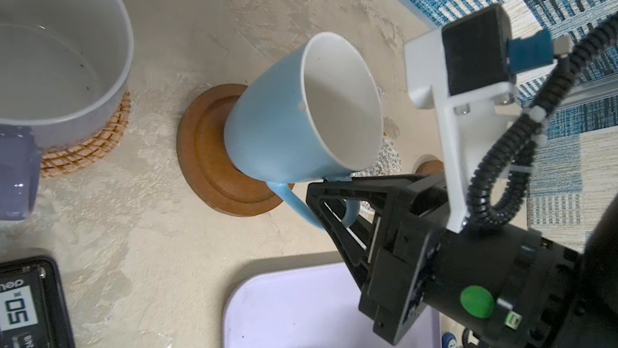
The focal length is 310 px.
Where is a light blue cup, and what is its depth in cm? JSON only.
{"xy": [306, 125], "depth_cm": 17.1}
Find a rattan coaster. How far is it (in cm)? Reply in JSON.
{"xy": [101, 142], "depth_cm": 21.3}
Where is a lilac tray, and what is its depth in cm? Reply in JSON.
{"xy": [299, 340], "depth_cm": 30.6}
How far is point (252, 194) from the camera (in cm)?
27.6
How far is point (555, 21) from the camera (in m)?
0.537
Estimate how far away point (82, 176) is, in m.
0.209
